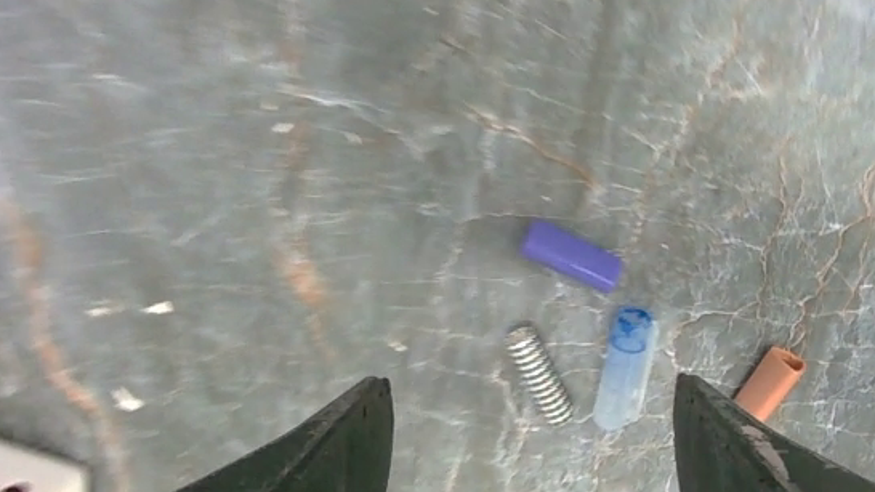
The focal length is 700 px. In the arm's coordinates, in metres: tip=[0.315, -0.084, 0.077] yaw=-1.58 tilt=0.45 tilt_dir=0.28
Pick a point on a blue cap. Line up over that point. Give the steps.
Blue cap: pixel (555, 247)
Where the gripper would land: (561, 266)
Error right in the picture ≈ -0.002 m
Error up in the picture ≈ 0.006 m
Picture right, in the arm's axes = (cos(yaw), sin(yaw)) = (cos(-1.58), sin(-1.58)) = (-0.009, -1.000)
Picture up, in the arm's axes = (-sin(yaw), cos(yaw)) = (1.000, -0.009)
Move = error right * picture right + error up * picture up = -0.002 * (-0.009, -1.000) + 0.006 * (1.000, -0.009) = (0.006, 0.002) m
Target = tip + move = (0.315, -0.084) + (0.006, 0.002) = (0.321, -0.082) m
Length of the move = sqrt(0.006^2 + 0.002^2) = 0.006 m
Lined up before the move (within 0.02 m)? 0.006 < 0.02, so yes
